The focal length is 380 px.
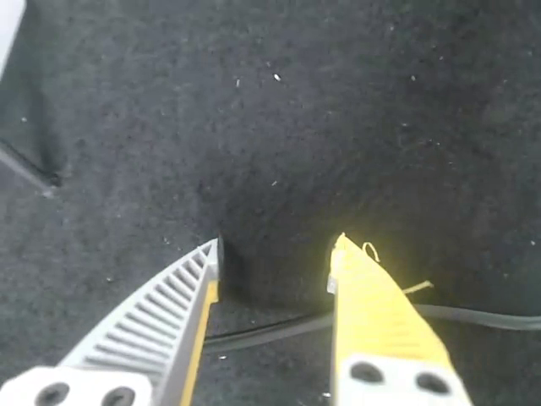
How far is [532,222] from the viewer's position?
0.125 meters

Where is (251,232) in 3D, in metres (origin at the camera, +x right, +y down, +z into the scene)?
(-0.003, 0.011, 0.120)

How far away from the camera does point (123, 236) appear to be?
0.118 m

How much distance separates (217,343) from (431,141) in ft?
0.306

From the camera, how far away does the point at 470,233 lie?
125 millimetres

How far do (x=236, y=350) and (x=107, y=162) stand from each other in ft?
0.237

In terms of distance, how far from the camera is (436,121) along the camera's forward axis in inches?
4.63

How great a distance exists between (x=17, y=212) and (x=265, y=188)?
0.073 metres

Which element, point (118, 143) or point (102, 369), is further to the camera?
point (118, 143)

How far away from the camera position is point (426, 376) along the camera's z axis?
0.242 ft

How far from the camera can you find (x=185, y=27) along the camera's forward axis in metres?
0.108

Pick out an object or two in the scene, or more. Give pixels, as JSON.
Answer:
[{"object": "black cable", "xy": [473, 317]}]

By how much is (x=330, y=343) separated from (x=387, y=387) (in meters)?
0.061

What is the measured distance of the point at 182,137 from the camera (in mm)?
113

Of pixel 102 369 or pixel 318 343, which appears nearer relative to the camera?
pixel 102 369

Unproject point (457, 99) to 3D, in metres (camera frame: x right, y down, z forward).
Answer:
(0.060, -0.030, 0.117)

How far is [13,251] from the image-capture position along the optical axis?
116 millimetres

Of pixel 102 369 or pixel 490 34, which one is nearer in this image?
pixel 102 369
